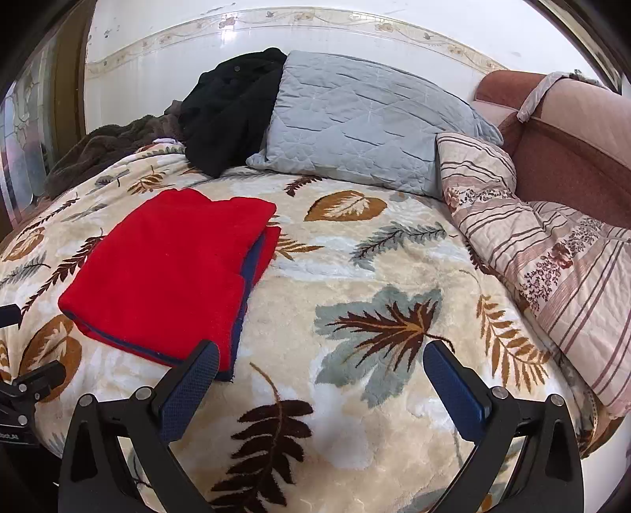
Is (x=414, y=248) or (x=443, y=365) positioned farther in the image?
(x=414, y=248)

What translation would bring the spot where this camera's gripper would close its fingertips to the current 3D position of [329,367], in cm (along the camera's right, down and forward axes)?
(0.7, 4.2, 5.8)

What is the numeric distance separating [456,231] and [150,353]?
1.607 ft

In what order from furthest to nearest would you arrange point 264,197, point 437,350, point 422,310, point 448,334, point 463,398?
point 264,197, point 422,310, point 448,334, point 437,350, point 463,398

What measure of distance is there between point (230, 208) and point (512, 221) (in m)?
0.465

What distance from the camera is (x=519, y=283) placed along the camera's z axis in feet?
0.865

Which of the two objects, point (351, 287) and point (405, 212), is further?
point (405, 212)

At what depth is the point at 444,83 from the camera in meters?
0.644

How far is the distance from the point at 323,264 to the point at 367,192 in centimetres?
26.5

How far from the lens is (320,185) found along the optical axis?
1.585 ft

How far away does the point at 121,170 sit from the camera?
1.537ft

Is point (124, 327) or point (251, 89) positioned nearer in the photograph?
point (124, 327)

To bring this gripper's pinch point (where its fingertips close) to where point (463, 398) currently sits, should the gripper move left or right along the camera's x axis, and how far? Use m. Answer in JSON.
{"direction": "right", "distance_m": 0.049}

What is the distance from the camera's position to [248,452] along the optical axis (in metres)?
0.127

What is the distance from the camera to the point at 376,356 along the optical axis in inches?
7.80

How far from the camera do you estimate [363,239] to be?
355 millimetres

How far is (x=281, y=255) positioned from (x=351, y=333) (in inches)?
5.45

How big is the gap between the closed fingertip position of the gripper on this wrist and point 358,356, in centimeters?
8.3

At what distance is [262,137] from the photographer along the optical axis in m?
0.516

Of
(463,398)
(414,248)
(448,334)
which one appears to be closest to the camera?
(463,398)

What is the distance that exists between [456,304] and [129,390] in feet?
1.072

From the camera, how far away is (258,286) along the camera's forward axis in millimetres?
253

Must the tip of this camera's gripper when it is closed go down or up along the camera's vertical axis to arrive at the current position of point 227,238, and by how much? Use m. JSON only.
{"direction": "up", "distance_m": 0.067}

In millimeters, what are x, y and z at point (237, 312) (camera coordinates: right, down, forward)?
(-61, 31, 172)

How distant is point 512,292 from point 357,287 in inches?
9.88

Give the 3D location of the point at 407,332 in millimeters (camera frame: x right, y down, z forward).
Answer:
(85, 60, 220)

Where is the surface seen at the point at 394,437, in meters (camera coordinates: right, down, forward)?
(0.055, 0.124, 0.142)
